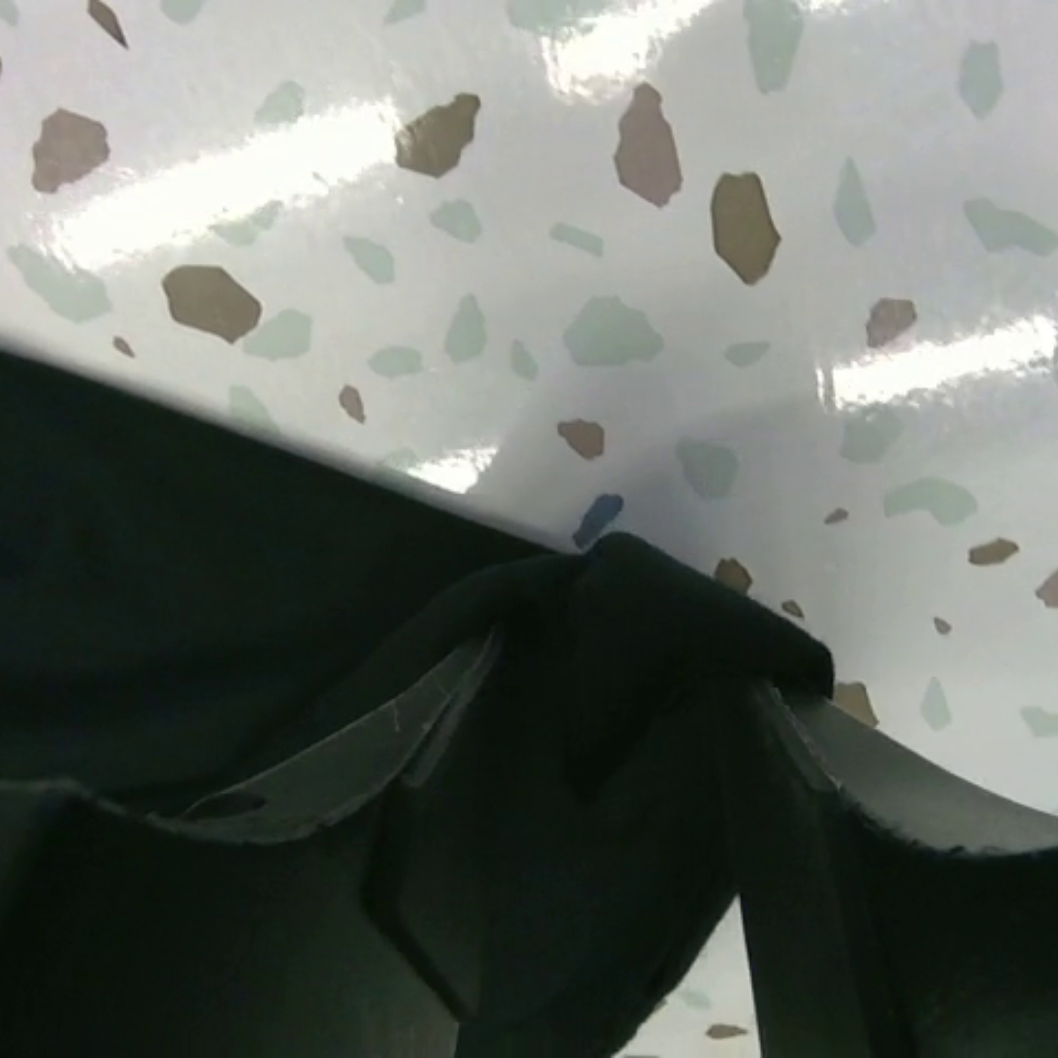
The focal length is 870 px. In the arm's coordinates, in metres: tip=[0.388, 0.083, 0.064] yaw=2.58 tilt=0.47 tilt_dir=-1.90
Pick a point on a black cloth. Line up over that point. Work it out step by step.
Black cloth: at (148, 600)
Spot straight below the gripper: (624, 595)
Offset right in the picture ≈ -0.120 m
Offset up in the picture ≈ -0.022 m
Picture right, in the arm's axes = (cos(yaw), sin(yaw)) = (cos(2.58), sin(2.58)) = (-0.846, 0.533)
Picture up, in the arm's axes = (-sin(yaw), cos(yaw)) = (-0.533, -0.846)
Move = offset right × picture right + offset up × picture up = -0.120 × (-0.846, 0.533) + (-0.022) × (-0.533, -0.846) = (0.113, -0.045) m
Target = tip + move = (0.388, 0.083) + (0.113, -0.045) = (0.501, 0.038) m
Distance to move = √(0.113² + (-0.045)²) = 0.122 m
Already lined up (within 0.02 m)? 0.122 ≥ 0.02, so no
